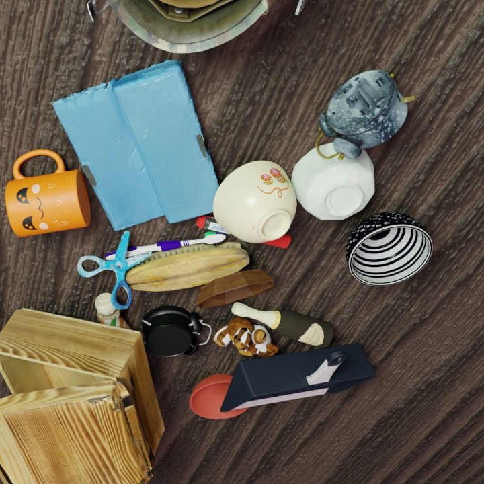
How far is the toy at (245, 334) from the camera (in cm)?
105.4
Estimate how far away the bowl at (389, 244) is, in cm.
92.0
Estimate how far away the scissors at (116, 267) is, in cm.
93.6
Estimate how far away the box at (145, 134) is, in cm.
82.5
